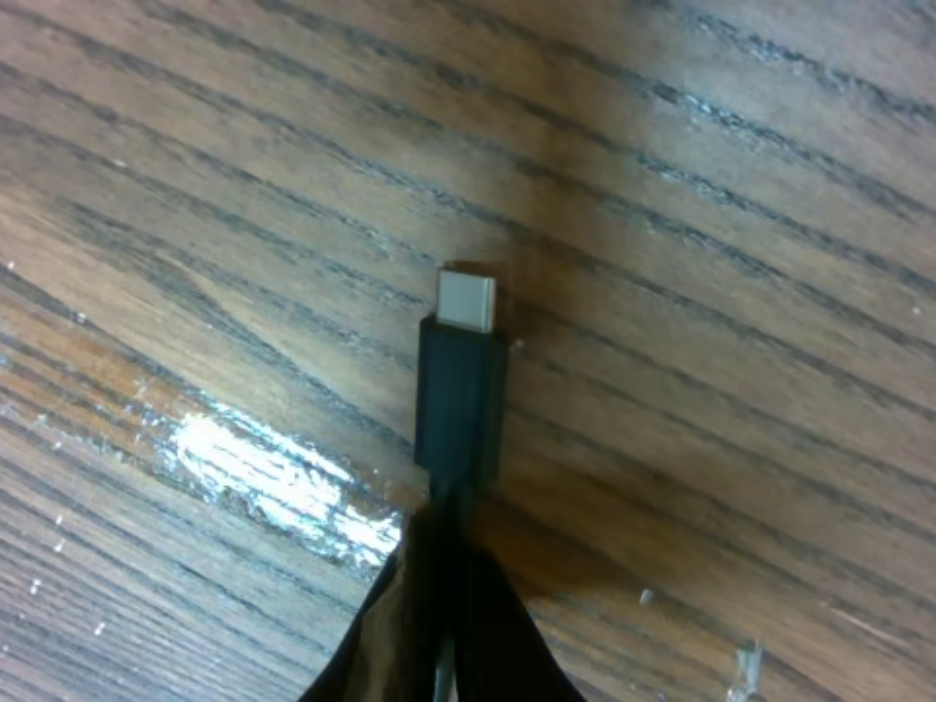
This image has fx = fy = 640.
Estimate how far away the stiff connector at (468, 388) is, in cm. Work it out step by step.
Real size: about 1.2 cm
Edges: (418, 386), (504, 391)
Apparent size = sqrt((504 - 418)^2 + (391 - 386)^2) = 86 px
Distance from the camera = focal length * real size / apparent size = 640 * 1.2 / 86 = 8.9 cm
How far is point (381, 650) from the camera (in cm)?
6.3
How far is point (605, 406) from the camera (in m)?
0.088
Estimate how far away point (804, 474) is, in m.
0.089
